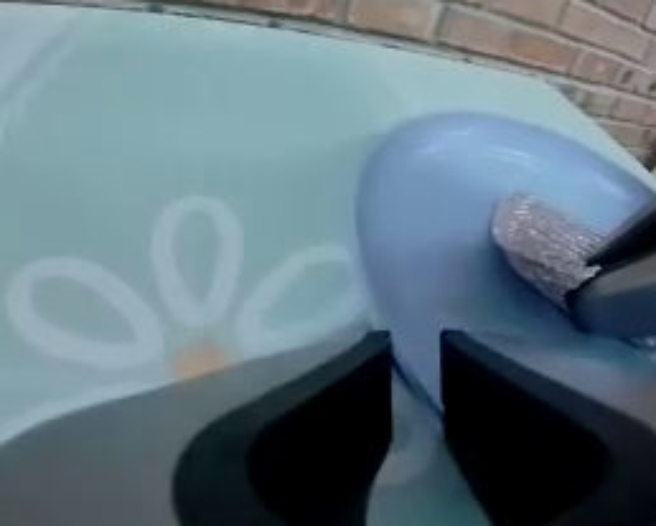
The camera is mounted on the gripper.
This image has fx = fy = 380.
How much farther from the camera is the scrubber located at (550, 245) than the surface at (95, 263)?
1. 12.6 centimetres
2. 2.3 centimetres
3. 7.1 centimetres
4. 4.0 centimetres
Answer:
2
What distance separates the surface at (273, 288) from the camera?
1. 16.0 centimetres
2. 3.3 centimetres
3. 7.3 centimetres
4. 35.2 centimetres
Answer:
1
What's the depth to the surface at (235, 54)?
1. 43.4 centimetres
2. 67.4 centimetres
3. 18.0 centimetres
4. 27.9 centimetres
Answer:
4
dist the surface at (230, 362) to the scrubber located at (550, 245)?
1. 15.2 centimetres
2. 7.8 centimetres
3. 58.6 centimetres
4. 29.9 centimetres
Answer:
1
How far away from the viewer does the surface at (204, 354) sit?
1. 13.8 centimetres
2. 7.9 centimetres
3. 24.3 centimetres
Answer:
1
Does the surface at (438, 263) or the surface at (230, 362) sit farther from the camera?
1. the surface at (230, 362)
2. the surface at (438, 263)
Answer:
2
